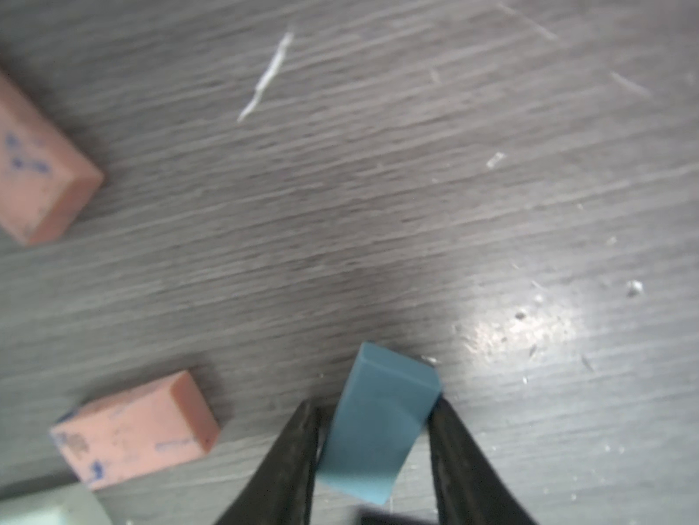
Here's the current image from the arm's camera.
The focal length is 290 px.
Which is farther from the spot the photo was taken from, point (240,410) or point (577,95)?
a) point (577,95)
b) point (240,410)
b)
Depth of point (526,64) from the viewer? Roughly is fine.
7 centimetres
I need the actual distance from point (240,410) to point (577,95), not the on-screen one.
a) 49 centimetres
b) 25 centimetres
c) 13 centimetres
c)
